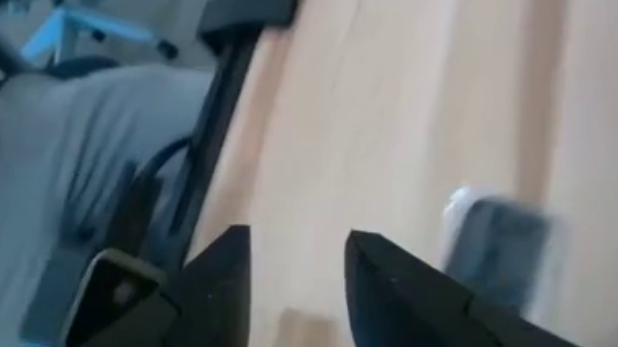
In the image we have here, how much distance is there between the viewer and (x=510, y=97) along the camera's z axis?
8.40 inches

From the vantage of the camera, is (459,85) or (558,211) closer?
(558,211)

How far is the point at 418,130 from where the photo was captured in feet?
0.732

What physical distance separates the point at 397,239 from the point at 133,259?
0.105 m

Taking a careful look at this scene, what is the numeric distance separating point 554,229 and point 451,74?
0.246 ft

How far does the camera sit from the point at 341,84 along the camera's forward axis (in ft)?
0.810

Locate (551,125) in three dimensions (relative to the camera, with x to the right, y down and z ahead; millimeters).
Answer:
(87, -18, 203)

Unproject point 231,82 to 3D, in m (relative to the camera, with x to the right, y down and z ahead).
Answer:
(-0.041, -0.048, 0.275)

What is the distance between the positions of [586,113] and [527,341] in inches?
6.23

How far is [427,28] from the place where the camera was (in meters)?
0.241

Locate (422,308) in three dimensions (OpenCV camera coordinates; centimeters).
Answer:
(1.5, 1.8, 7.3)

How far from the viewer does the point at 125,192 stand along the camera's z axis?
22.3 centimetres

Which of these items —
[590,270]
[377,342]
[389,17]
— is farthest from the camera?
[389,17]

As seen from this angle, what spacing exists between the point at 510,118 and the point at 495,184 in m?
0.027

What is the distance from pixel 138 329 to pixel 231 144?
0.655 feet

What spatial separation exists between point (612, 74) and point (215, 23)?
0.186 meters

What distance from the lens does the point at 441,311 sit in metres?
0.072

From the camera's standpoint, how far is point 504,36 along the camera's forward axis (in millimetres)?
224

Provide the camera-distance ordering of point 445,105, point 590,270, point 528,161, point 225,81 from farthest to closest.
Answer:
point 225,81 → point 445,105 → point 528,161 → point 590,270

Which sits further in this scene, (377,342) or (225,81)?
(225,81)

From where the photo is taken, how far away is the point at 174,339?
0.061 meters

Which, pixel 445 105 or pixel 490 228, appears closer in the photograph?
pixel 490 228

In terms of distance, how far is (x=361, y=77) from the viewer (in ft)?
0.800
